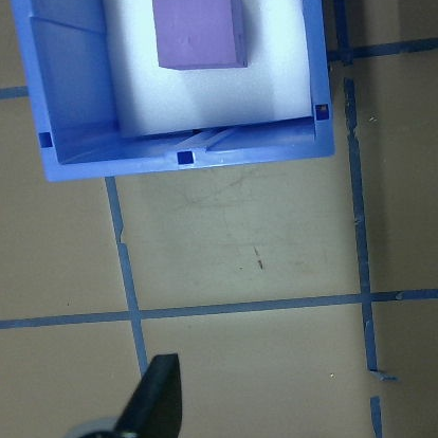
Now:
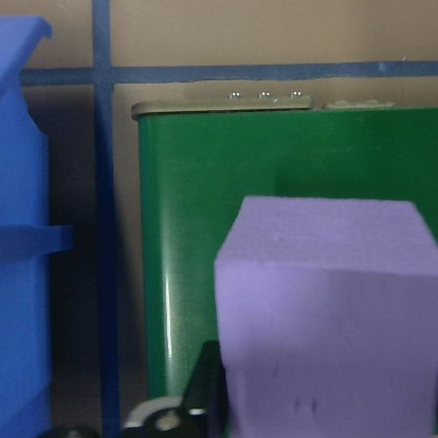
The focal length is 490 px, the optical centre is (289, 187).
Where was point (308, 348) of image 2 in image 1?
out of view
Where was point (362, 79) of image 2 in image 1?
out of view
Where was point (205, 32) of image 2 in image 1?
out of view
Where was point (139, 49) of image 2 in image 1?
out of view
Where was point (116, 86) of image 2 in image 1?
out of view
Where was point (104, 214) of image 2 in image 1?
out of view
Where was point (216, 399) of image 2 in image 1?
on the gripper
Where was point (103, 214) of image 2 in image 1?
out of view
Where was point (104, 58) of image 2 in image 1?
out of view
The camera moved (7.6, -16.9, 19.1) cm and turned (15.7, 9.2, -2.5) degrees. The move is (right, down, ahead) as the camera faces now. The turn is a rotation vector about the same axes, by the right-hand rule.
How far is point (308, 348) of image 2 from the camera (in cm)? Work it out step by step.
Match in image 1: out of view, so can't triangulate
Estimated depth: about 12.7 cm
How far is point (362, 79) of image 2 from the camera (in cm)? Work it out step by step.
Match in image 1: out of view, so can't triangulate
Estimated depth: about 29.9 cm
